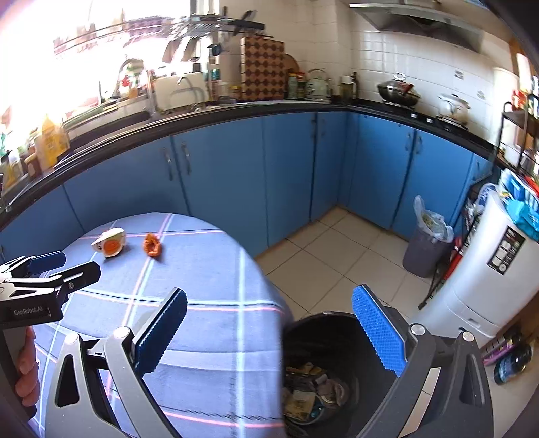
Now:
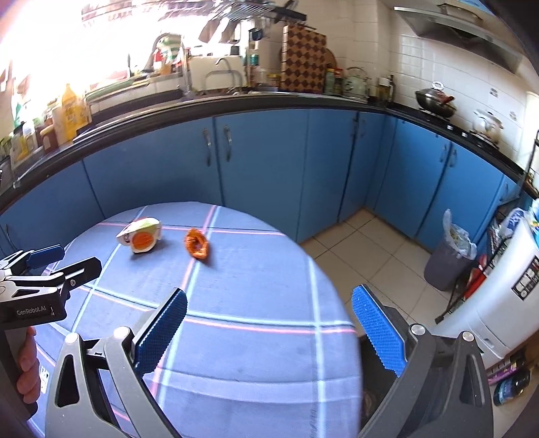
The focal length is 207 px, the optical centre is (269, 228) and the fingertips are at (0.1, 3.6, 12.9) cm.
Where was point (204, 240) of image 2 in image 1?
[158, 241]
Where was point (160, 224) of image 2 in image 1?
[124, 232]
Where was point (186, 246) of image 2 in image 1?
[143, 248]
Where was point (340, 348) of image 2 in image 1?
[259, 324]
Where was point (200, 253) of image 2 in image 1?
[153, 252]
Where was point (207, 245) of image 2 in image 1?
[159, 245]
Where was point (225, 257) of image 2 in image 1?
[173, 253]
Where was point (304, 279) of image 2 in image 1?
[234, 266]
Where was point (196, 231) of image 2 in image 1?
[151, 235]
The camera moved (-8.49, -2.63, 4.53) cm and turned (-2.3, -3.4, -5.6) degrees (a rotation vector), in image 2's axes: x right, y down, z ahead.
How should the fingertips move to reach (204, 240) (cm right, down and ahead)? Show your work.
Match in image 1: (158, 241)
Lens distortion: too large to triangulate
Depth by eye ≈ 30.3 cm
Right of the camera ≈ -9.8 cm
Down from the camera ≈ 1.7 cm
From the fingertips = (right, down, depth) − fingertips = (-9.8, 1.7, 30.3) − (0.1, 3.6, 12.9) = (-9.9, -1.9, 17.4) cm
If I closed now, would that point be between the fingertips? no
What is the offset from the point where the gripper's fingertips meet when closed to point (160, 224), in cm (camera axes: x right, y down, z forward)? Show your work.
Match in image 1: (124, 232)
Lens distortion: too large to triangulate
Depth by eye ≈ 30.1 cm
Right of the camera ≈ -17.6 cm
Down from the camera ≈ -0.7 cm
From the fingertips = (right, down, depth) − fingertips = (-17.6, -0.7, 30.1) − (0.1, 3.6, 12.9) = (-17.7, -4.3, 17.2) cm
If I closed now, would that point be between the fingertips? no
